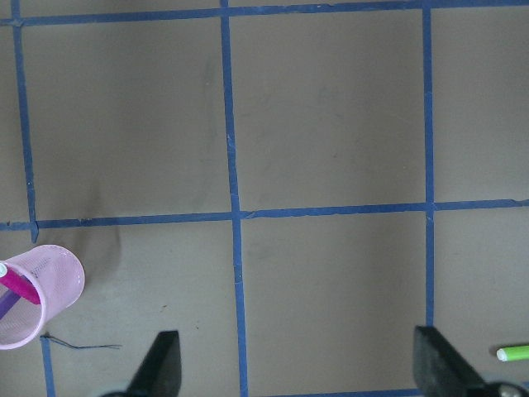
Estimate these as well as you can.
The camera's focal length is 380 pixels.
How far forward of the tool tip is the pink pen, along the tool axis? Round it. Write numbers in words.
twenty-one centimetres
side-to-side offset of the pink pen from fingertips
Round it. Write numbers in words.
twenty-six centimetres to the left
